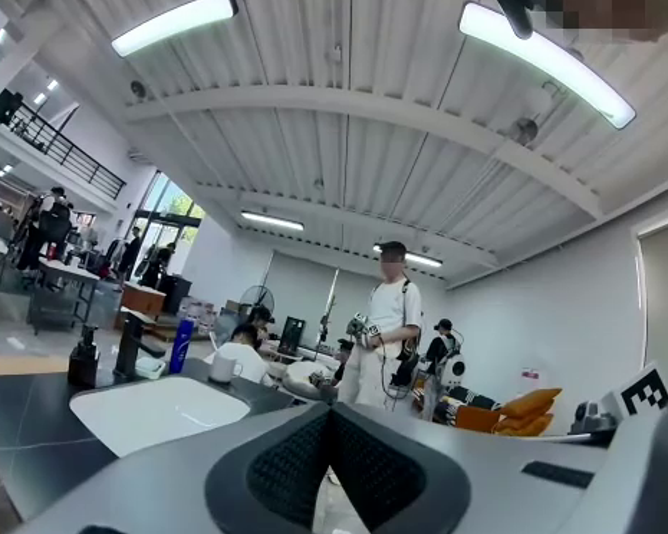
Is the camera closer to pixel [425, 114] than to pixel [267, 273]?
A) Yes B) No
-> A
depth from camera for pixel [168, 195]
A) 1.87 m B) 3.00 m C) 4.84 m
-> C
Is the distance from the camera to pixel [463, 119] greater than the distance to pixel [364, 127]?
A) Yes B) No
-> B
How far from the camera would you say pixel [372, 184] is?
A) 4.01 m B) 2.68 m
-> B
Could you estimate how far pixel [369, 361] is from the camera?
A) 2.39 m B) 0.81 m C) 1.40 m D) 0.47 m
-> C
How far is it from pixel [168, 195] over to pixel [372, 184]?
A) 2.85 m B) 5.34 m
-> B
